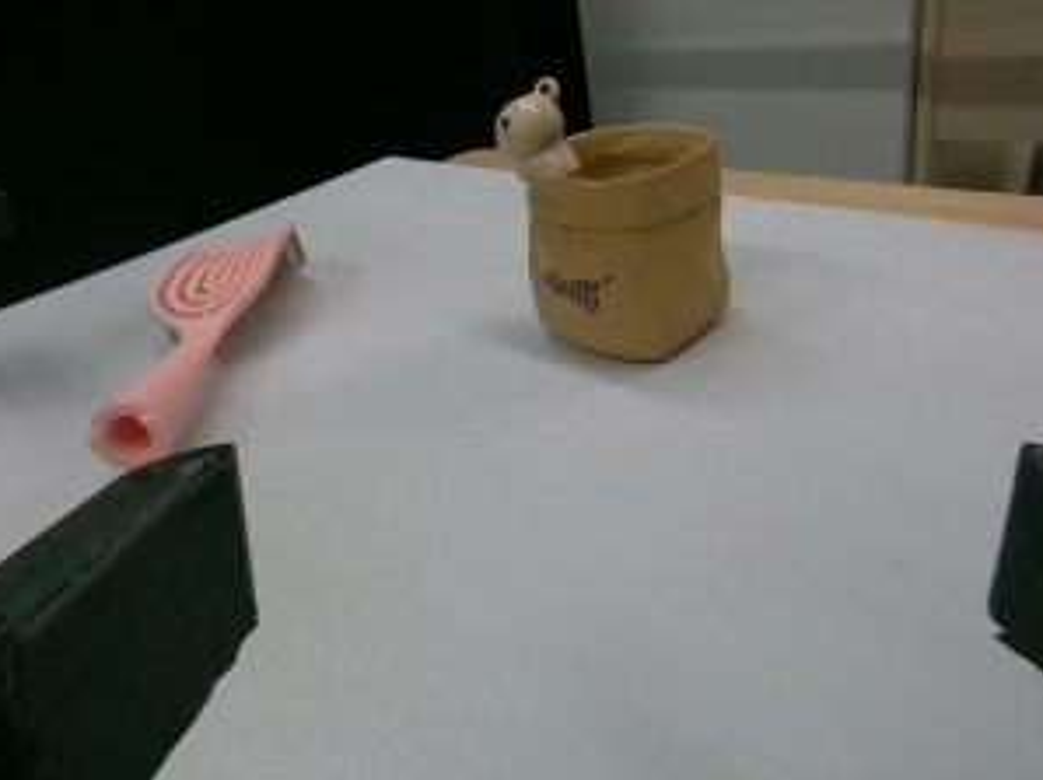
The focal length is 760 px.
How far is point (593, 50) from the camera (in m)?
1.668
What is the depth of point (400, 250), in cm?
48.8
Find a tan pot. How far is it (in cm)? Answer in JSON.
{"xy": [624, 236], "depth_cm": 27.9}
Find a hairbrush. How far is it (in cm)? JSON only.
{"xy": [208, 323], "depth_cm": 37.2}
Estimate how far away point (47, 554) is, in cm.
6.6
